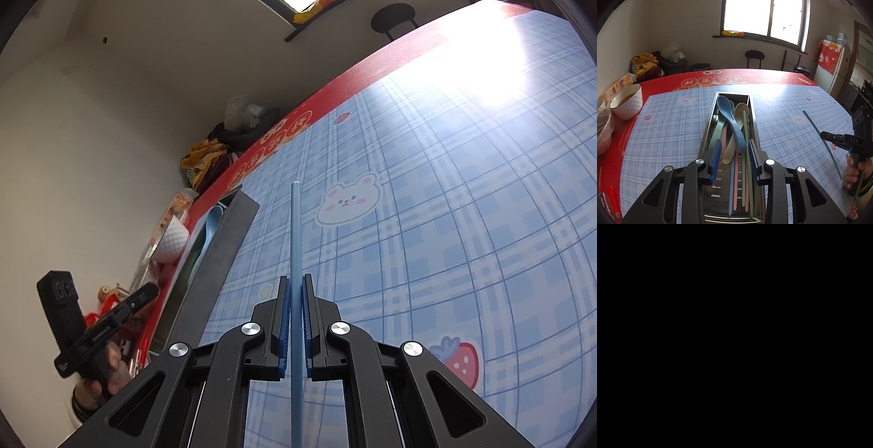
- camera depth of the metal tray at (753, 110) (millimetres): 233
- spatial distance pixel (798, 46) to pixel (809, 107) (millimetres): 1726
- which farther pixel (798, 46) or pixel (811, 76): pixel (811, 76)
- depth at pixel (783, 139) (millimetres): 226
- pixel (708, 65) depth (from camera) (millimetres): 1034
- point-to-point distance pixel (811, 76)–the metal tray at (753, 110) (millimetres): 2183
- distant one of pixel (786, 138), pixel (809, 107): pixel (809, 107)
